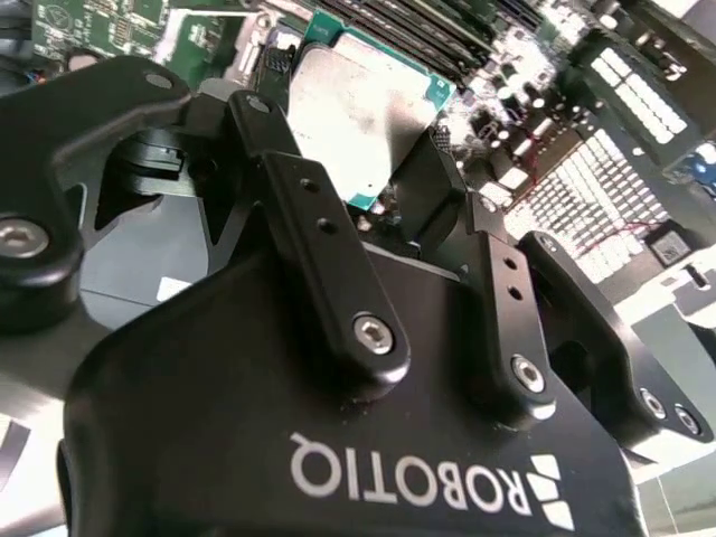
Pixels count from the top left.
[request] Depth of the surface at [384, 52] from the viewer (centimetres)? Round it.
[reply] 14 centimeters
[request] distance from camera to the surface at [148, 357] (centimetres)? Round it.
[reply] 6 centimeters
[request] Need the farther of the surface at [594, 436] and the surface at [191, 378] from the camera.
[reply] The surface at [594, 436]
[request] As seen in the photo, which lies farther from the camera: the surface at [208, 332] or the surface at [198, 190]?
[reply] The surface at [198, 190]
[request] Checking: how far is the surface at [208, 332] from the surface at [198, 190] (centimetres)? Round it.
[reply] 6 centimeters
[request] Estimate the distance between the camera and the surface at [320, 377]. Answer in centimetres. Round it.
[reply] 7 centimeters
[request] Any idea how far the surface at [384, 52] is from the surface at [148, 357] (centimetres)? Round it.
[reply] 12 centimeters
